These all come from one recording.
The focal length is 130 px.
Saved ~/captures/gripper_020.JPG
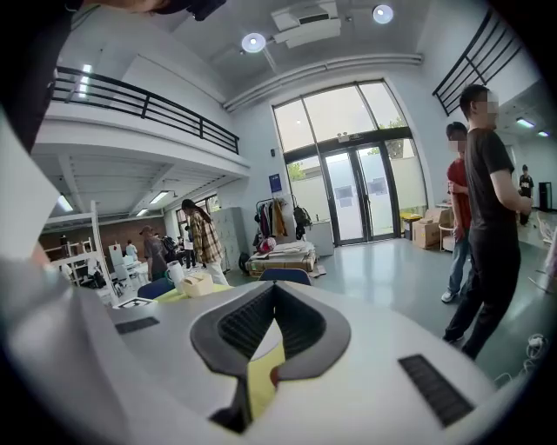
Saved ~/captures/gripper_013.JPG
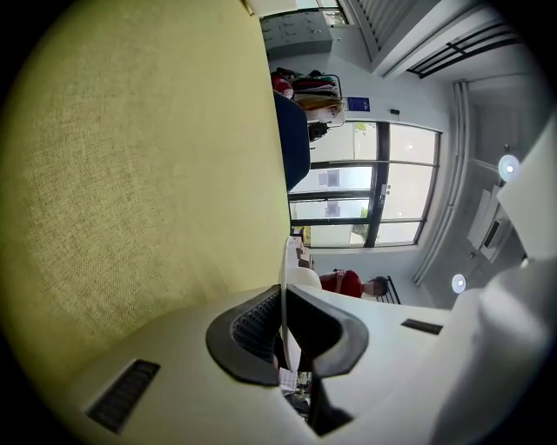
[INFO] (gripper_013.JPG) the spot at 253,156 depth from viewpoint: 0.21 m
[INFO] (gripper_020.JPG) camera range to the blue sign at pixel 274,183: 3.30 m
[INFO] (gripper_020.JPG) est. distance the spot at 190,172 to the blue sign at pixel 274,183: 2.20 m
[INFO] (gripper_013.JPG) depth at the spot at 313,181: 3.12 m
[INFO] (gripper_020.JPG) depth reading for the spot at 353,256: 2.39 m
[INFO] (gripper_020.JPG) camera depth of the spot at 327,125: 2.88 m
